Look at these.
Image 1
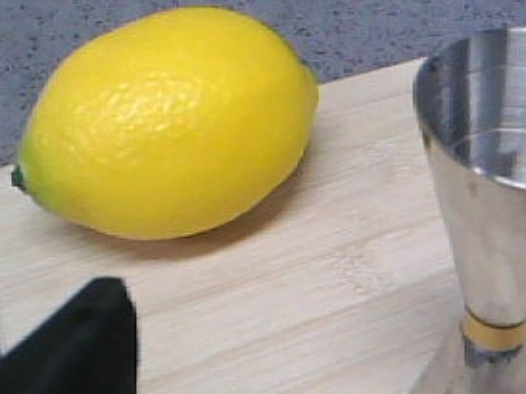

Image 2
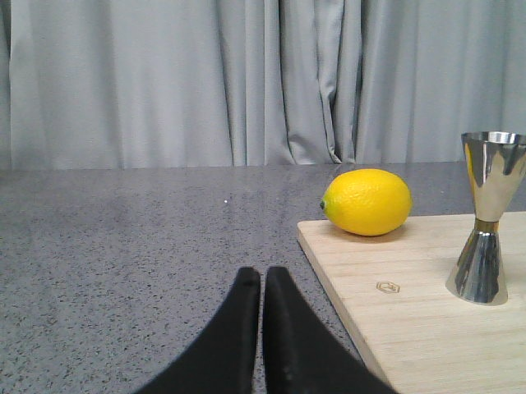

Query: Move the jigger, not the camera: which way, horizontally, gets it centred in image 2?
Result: Left
